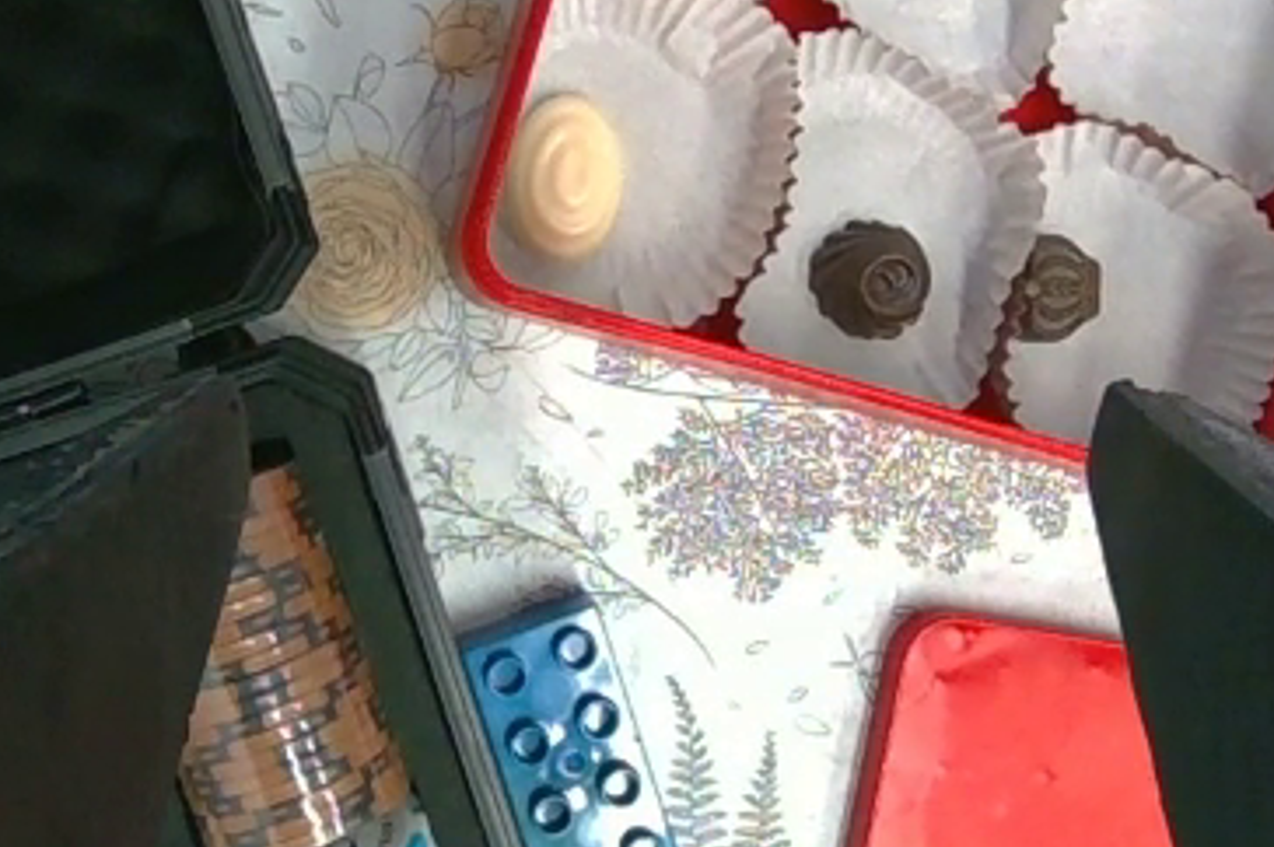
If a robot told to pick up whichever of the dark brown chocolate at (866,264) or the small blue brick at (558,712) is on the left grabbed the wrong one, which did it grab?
the dark brown chocolate
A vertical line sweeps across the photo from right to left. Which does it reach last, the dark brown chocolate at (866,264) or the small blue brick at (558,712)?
the small blue brick
